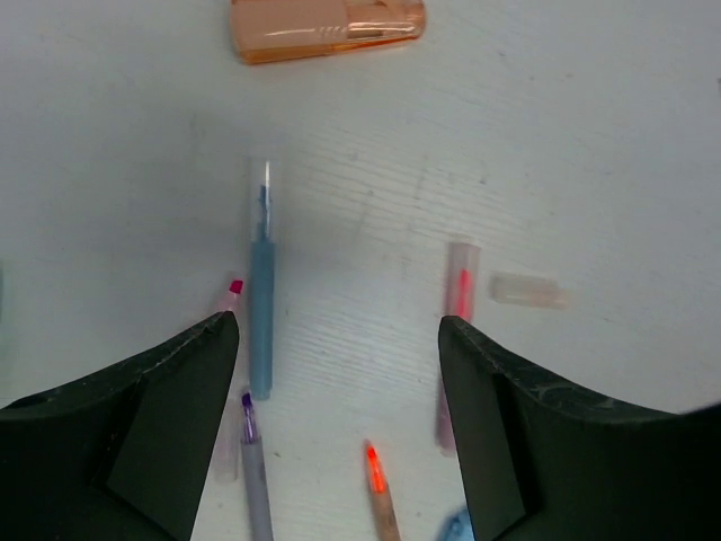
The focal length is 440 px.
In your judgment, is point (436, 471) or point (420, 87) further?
point (436, 471)

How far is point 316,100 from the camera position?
0.205 meters

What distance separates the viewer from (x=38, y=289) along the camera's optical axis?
0.204 meters

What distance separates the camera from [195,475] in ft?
0.378

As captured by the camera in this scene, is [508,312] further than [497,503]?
Yes

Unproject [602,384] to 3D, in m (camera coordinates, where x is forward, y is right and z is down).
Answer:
(0.262, 0.150, 0.066)

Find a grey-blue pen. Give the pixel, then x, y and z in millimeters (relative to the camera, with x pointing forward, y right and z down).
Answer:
(261,317), at (219, -44, 21)

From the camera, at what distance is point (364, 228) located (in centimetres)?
22.1

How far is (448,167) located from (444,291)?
0.210 ft

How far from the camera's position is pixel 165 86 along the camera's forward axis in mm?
195

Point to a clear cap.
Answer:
(528, 291)

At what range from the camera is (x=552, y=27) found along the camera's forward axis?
0.214 meters

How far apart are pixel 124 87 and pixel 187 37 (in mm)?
35

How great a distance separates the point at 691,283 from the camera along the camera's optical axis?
25.7cm

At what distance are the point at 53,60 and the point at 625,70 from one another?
27.1 cm

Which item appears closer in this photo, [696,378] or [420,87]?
[420,87]

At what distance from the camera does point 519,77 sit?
8.55 inches

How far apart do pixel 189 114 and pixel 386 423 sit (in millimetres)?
187

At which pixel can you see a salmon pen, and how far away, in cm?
[380,488], 24.9 cm

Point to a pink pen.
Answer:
(463, 294)

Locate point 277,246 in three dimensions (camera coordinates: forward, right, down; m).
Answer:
(0.217, -0.036, -0.014)
